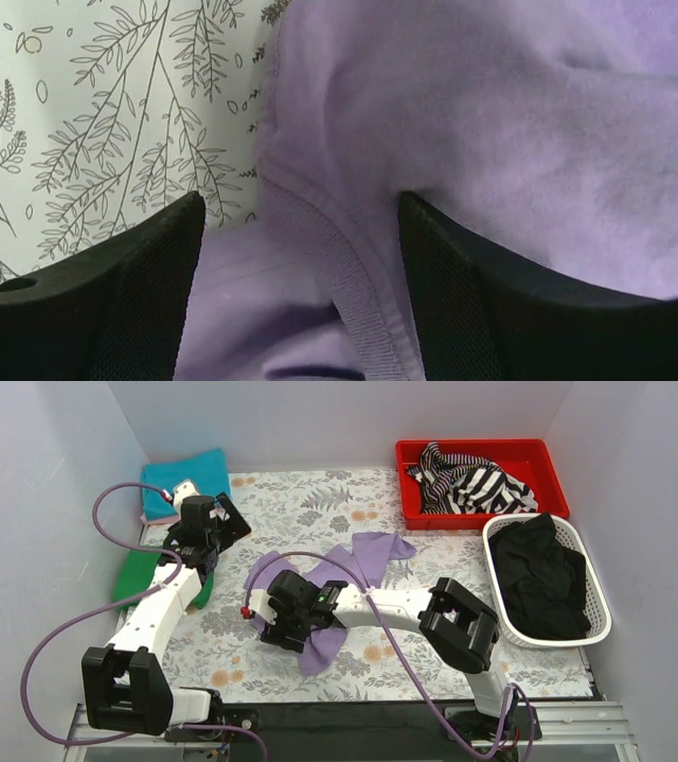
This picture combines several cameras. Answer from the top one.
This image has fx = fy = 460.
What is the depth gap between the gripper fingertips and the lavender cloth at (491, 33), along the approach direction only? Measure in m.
0.016 metres.
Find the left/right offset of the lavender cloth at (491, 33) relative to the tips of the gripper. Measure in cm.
Right by 4.9 centimetres.
